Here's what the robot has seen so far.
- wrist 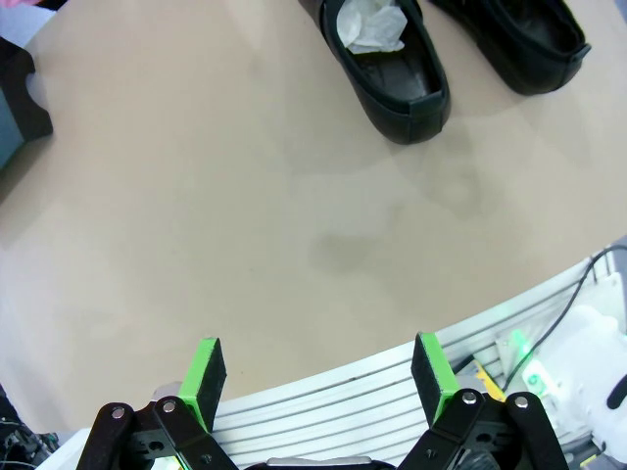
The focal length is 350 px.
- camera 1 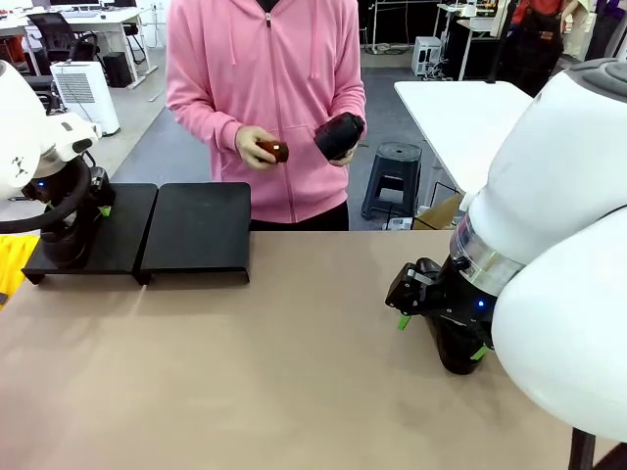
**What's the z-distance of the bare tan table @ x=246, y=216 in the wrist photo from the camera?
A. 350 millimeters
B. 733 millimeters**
A

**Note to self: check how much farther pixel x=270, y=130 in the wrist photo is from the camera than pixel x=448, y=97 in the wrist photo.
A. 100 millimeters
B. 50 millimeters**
A

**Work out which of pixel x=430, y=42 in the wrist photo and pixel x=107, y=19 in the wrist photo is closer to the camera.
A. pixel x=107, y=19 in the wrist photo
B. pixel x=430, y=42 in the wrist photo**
B

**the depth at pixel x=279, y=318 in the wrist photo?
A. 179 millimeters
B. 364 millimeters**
B

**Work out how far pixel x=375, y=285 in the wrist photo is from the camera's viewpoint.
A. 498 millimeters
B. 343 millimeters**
B

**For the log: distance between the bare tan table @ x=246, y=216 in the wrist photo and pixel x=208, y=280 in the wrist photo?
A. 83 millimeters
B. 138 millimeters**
A

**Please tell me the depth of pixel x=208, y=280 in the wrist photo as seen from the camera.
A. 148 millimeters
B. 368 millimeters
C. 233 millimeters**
B

